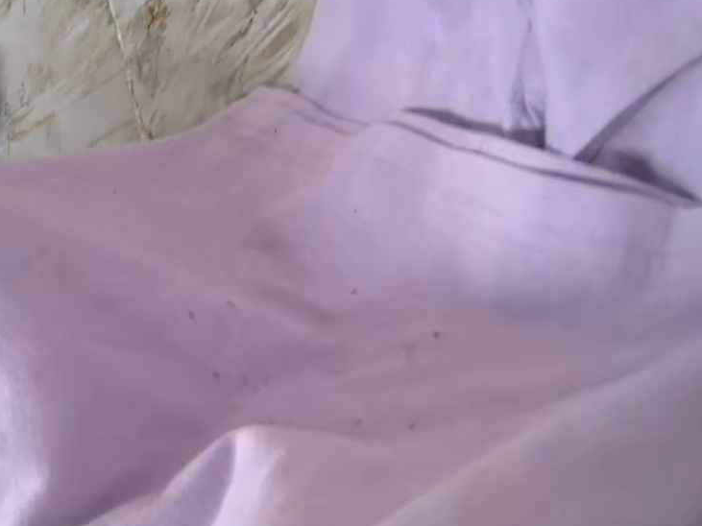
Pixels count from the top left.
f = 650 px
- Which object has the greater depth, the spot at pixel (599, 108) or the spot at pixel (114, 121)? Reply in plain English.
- Ranking the spot at pixel (599, 108) and the spot at pixel (114, 121) by depth, the farther comes out as the spot at pixel (114, 121).
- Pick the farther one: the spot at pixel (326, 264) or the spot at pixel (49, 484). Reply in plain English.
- Out of the spot at pixel (326, 264) and the spot at pixel (49, 484), the one further from the camera is the spot at pixel (326, 264).
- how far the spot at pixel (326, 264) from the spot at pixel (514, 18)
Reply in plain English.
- The spot at pixel (326, 264) and the spot at pixel (514, 18) sit about 0.093 m from each other.
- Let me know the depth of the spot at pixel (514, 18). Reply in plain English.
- From where the picture was taken, the spot at pixel (514, 18) is about 0.219 m away.
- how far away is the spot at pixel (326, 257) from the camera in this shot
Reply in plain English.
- Judging by eye, the spot at pixel (326, 257) is 0.228 m from the camera.
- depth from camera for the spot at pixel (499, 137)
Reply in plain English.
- The spot at pixel (499, 137) appears at a camera distance of 0.213 m.
